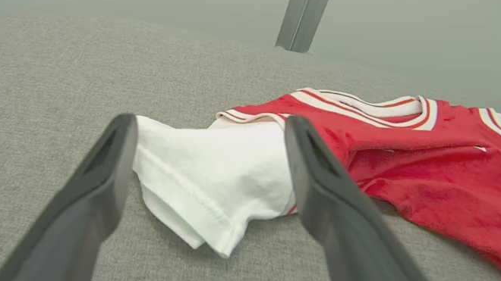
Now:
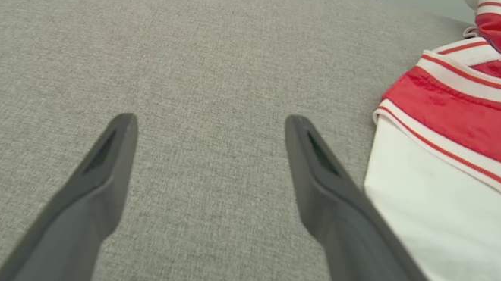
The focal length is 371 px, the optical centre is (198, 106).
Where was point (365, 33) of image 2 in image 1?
[281, 91]
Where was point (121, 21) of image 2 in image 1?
[58, 93]
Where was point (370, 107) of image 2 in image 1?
hidden
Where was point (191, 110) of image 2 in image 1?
hidden
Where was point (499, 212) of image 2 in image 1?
hidden
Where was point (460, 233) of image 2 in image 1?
hidden
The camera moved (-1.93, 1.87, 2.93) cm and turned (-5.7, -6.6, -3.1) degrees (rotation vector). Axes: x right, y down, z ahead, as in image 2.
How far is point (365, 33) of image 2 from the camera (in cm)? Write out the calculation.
In image 1: (281, 91)
Lens distortion: small
With the camera's turn undone = (281, 91) rotated by (5.7, 6.6, 3.1) degrees = (330, 59)
Shift in x = 330 - 365 = -35 px
Pixels from centre = 330 - 198 = 132 px
Depth = (focal length * move right - pixels from centre * move ahead) / shift = (371 * (-1.93) - 132 * 2.93) / (-35) = (-716.03 - 386.76) / (-35) = -1102.79 / (-35) = 31.5 cm
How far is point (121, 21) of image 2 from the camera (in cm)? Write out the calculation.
In image 1: (58, 93)
Lens distortion: small
With the camera's turn undone = (58, 93) rotated by (5.7, 6.6, 3.1) degrees = (106, 51)
Shift in y = 51 - 21 = 30 px
Pixels from centre = 51 - 106 = -55 px
Depth = (focal length * move down - pixels from centre * move ahead) / shift = (371 * 1.87 - (-55) * 2.93) / 30 = (693.77 - (-161.15)) / 30 = 854.92 / 30 = 28.5 cm
